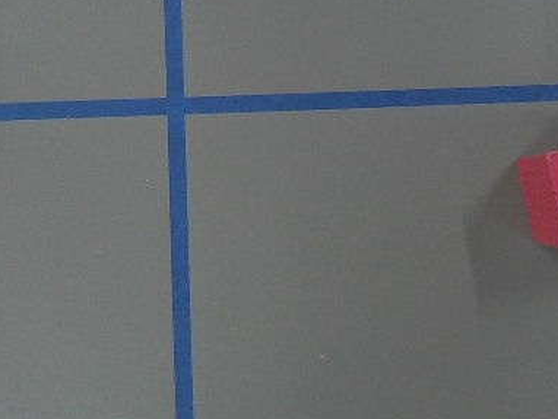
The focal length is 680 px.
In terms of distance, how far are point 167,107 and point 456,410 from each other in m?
0.242

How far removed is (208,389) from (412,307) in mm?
126

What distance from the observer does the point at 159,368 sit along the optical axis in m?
0.397

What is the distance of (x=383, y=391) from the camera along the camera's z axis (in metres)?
0.396

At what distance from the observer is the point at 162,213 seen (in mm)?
395

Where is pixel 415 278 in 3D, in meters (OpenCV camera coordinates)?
(0.080, 0.040, 0.394)

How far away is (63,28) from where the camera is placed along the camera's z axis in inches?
15.46

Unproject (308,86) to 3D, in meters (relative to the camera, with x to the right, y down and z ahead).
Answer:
(0.017, -0.072, 0.392)

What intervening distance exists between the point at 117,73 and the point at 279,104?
95mm

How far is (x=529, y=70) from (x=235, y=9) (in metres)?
0.177

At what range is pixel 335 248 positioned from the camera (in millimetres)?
395

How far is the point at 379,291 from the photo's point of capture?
39.5cm

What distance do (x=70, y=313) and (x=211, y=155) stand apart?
0.119 meters

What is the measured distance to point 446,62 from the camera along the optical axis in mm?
390

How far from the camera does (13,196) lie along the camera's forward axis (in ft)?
1.298

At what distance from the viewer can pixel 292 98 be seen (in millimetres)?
393

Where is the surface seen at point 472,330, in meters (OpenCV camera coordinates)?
(0.113, 0.070, 0.395)

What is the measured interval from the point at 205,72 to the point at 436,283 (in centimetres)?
18.2
